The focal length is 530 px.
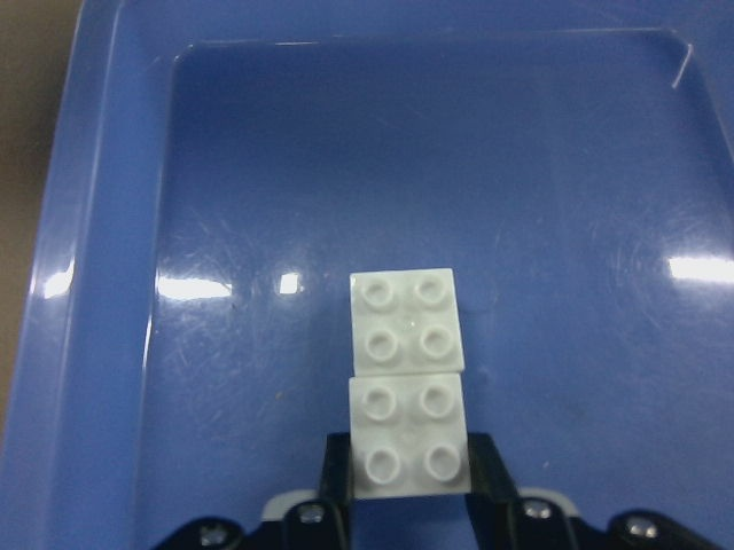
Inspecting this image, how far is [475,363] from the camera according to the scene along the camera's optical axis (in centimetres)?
17.6

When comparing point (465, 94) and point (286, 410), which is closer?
point (286, 410)

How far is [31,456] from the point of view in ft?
0.46

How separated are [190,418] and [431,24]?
0.18 metres

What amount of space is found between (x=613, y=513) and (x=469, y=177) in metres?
0.12

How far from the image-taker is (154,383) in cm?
17.3

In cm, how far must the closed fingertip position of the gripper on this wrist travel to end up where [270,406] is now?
4.7

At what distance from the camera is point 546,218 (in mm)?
196

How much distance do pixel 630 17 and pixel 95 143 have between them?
21.9 centimetres

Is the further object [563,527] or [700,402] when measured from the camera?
[700,402]

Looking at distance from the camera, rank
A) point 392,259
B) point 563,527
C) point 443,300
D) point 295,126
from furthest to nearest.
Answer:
point 295,126 → point 392,259 → point 443,300 → point 563,527

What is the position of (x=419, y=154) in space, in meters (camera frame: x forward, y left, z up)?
(0.205, -0.019, 0.047)

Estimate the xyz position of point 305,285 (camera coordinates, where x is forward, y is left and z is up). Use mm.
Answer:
(185, 22, -4)

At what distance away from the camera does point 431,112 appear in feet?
0.70

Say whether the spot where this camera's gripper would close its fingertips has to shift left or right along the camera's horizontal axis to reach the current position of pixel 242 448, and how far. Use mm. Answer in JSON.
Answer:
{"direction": "left", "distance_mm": 51}

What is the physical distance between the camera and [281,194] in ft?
0.65

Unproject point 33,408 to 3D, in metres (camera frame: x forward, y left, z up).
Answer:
(0.144, 0.091, -0.036)

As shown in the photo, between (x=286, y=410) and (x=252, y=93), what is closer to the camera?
(x=286, y=410)

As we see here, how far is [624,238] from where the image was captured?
0.19 metres

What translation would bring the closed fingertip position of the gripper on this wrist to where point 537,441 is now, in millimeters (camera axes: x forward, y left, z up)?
(7, -41, 5)

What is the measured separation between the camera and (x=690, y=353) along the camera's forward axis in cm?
17.8

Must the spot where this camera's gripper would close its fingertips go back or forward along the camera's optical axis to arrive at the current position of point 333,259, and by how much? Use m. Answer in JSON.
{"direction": "forward", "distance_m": 0.029}

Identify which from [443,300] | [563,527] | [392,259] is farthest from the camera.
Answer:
[392,259]

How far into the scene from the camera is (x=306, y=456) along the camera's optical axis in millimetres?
165

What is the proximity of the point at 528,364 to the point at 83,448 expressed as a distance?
0.14 meters

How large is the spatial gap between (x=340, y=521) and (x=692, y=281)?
15.0 centimetres

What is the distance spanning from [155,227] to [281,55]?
90mm
